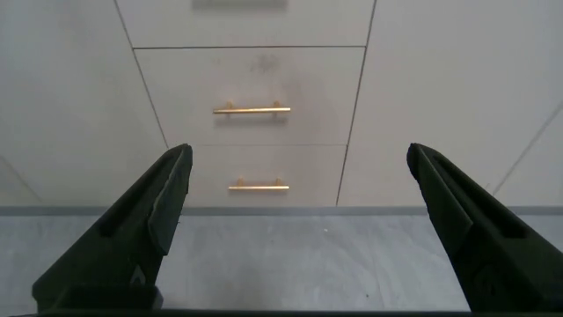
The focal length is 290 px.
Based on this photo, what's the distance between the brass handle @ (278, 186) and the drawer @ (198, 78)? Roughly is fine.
36 centimeters

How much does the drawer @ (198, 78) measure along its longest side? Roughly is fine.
42 centimeters

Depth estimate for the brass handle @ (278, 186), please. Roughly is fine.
78 centimeters

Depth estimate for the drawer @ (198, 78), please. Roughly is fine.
55 centimeters

